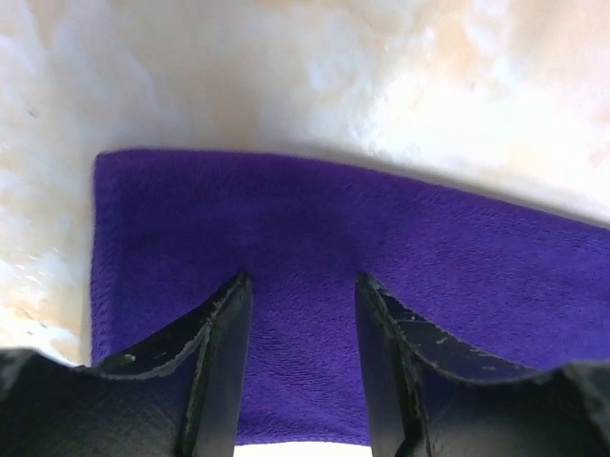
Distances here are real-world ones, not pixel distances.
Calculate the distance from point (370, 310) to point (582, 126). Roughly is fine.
About 102 mm

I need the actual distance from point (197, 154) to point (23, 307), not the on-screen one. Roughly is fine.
About 86 mm

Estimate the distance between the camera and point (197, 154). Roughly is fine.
About 125 mm

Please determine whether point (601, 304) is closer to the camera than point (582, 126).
No

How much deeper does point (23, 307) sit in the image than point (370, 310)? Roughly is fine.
About 30 mm

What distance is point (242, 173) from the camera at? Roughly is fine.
About 130 mm

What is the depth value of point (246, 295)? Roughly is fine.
About 130 mm

